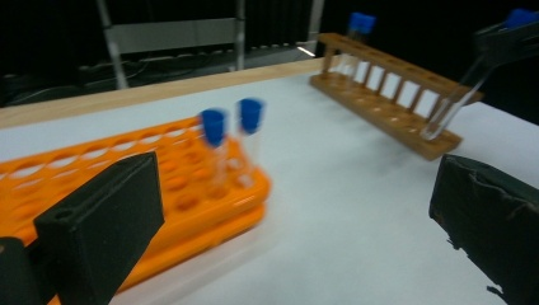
### If the picture were rotated 90 degrees clockwise, would the blue stopper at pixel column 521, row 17 appear below or above the blue cap at pixel column 212, row 116?
Below.

### Imagine showing someone this image flipped left-to-right; which object would they see farther left, the blue cap at pixel column 212, row 116 or the blue stopper?
The blue stopper.

### To crop the blue stopper out of the photo while keeping the blue cap at pixel column 212, row 116, which edge should you trim from: bottom or top?
Top.

